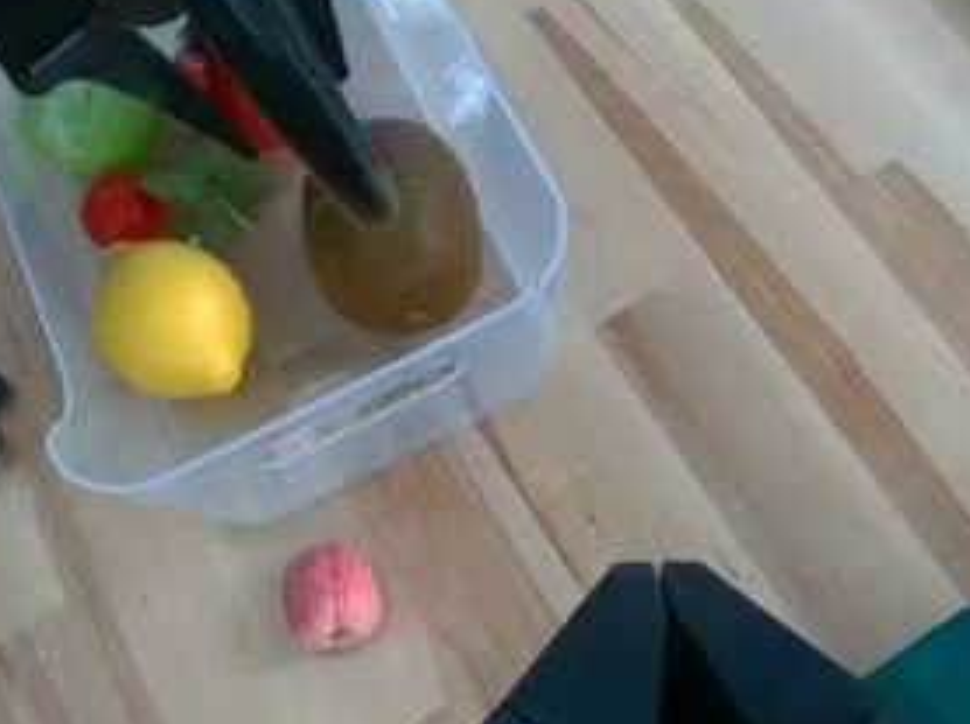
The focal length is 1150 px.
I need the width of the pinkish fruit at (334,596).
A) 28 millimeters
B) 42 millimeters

A

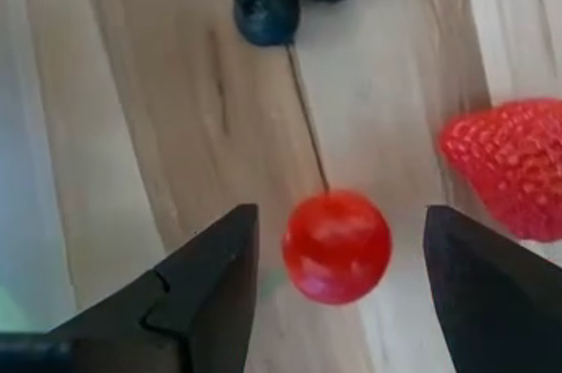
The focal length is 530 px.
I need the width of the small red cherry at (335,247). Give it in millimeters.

23 millimeters

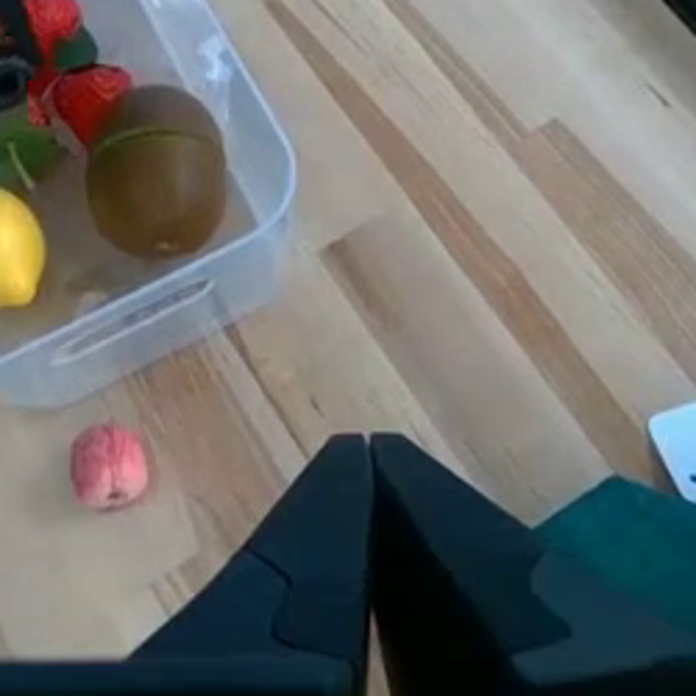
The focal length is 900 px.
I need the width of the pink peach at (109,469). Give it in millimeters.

29 millimeters

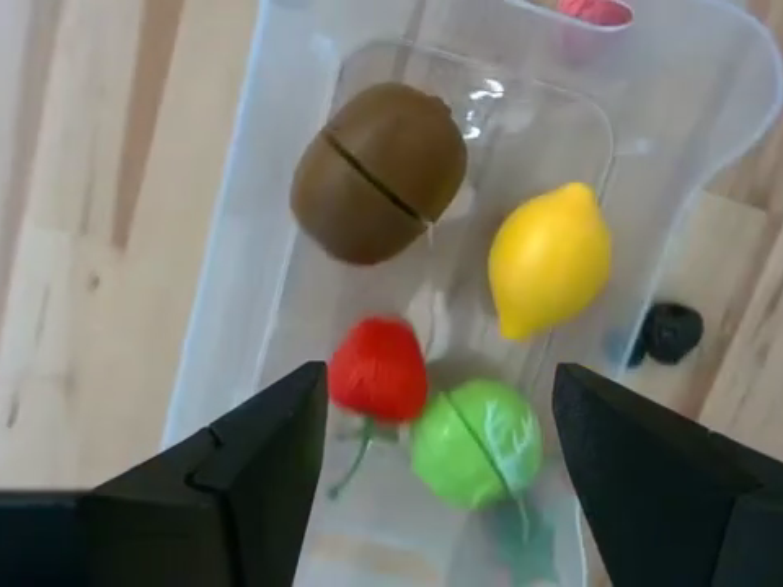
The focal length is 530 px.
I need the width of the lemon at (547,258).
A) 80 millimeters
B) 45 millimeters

B

